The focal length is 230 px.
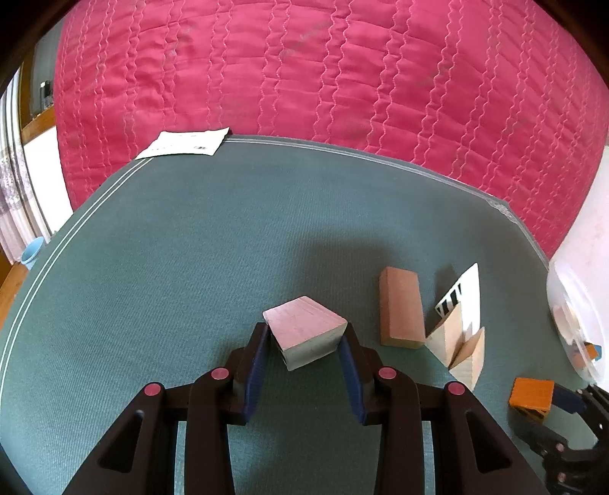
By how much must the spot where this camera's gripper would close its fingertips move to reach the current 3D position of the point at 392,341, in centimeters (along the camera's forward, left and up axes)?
(0.4, -5.6, -1.1)

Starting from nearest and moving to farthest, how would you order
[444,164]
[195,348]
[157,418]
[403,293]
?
[157,418], [195,348], [403,293], [444,164]

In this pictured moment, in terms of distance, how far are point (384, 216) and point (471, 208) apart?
212mm

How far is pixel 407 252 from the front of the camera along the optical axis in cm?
20.8

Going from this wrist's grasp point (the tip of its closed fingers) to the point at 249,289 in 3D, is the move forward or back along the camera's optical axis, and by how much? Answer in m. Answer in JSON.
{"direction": "forward", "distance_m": 0.027}

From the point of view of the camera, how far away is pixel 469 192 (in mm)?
369

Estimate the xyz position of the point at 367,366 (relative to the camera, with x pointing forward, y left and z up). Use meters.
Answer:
(0.079, -0.023, -0.036)

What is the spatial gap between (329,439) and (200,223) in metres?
0.196

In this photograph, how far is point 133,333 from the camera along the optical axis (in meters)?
0.118

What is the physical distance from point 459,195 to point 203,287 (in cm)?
42.2

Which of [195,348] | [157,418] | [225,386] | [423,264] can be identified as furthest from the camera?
[423,264]

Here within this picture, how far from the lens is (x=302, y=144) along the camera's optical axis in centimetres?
35.8

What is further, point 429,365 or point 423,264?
point 423,264

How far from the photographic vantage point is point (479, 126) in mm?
312

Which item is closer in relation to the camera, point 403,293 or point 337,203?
point 403,293

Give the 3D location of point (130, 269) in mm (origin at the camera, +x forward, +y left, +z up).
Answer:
(151, 139, -1)

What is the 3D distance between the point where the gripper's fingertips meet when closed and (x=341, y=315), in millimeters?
34

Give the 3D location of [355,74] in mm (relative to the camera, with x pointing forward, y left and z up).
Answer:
(289, -86, 323)

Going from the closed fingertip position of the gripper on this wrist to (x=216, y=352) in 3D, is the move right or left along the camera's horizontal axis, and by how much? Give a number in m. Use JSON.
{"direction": "left", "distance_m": 0.051}

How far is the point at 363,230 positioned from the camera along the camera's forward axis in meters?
0.220

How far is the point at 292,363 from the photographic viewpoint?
0.357ft

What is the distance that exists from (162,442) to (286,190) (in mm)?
247

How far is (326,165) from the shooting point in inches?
12.28

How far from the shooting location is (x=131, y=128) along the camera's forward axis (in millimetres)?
319

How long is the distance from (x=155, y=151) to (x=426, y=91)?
48.1 cm

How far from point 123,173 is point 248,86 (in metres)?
0.249

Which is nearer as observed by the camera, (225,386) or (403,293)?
(225,386)
